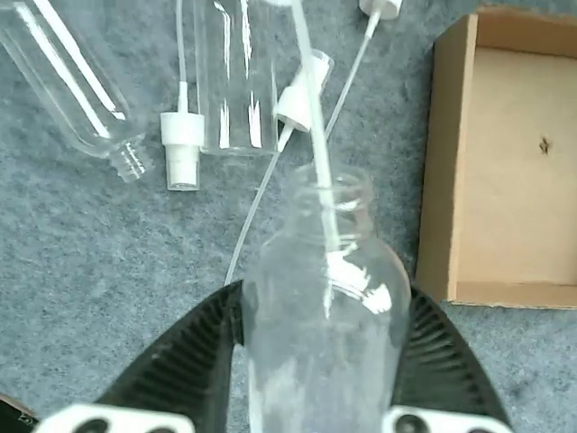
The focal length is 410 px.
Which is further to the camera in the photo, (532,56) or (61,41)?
(532,56)

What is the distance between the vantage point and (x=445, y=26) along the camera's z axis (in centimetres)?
25.7

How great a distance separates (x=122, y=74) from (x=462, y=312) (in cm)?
25.9

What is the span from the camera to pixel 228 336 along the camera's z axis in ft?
0.348

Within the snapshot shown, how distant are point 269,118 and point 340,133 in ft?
0.148

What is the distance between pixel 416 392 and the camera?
8.5 cm

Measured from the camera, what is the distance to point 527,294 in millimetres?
255

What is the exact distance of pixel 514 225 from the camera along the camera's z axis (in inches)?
10.73

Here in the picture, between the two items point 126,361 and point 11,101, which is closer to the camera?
point 11,101

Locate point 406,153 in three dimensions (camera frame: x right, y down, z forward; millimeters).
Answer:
(68, -40, 260)

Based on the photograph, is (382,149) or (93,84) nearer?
(93,84)

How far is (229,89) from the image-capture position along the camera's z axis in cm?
24.0

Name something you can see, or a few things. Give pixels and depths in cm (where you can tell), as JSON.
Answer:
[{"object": "clear bottle", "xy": [320, 297]}, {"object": "cardboard box", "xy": [505, 152], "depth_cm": 26.8}]

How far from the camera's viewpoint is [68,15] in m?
0.222

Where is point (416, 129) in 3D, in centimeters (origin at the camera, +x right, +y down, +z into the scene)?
(7.5, -5.6, 26.0)

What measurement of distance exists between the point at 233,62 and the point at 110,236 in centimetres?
12.4

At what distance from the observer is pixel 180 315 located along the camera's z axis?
0.246m

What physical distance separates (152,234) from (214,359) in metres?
0.160
